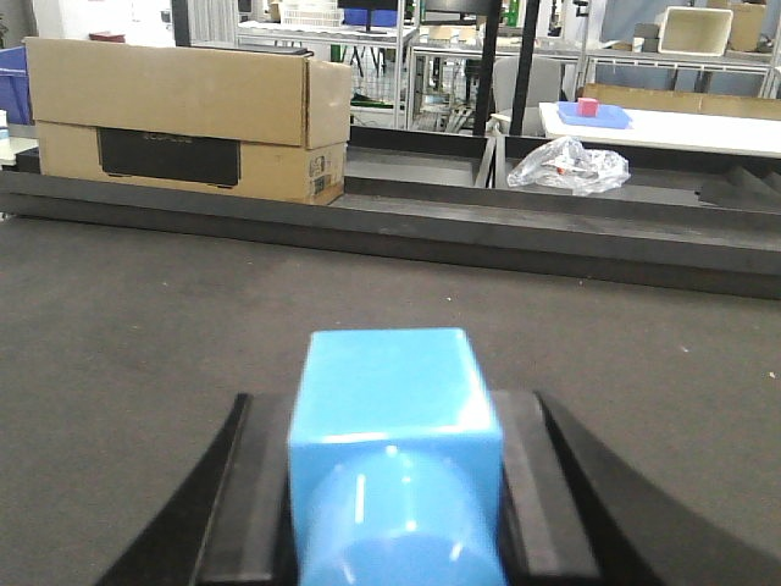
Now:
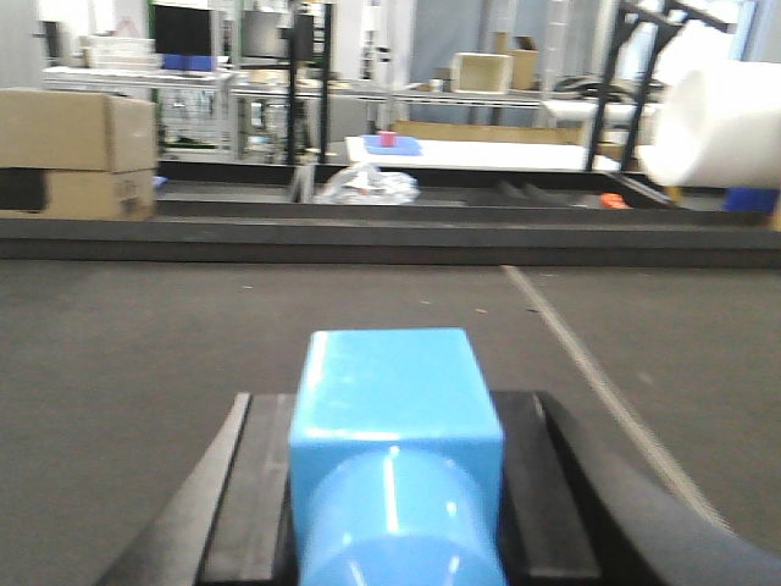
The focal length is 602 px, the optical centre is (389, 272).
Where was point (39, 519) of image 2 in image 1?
[39, 470]
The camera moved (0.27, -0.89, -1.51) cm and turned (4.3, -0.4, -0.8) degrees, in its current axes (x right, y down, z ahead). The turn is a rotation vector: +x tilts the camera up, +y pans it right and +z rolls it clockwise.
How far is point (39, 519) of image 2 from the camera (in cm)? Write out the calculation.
Same point in image 1: (39, 470)
Lens distortion: small
Corrected for the turn = (39, 470) rotated by (-4.3, 0.4, 0.8) degrees = (32, 515)
Disparity in x = 32 − 39 = -7 px, too small to triangulate
Depth ≈ 53.7 cm
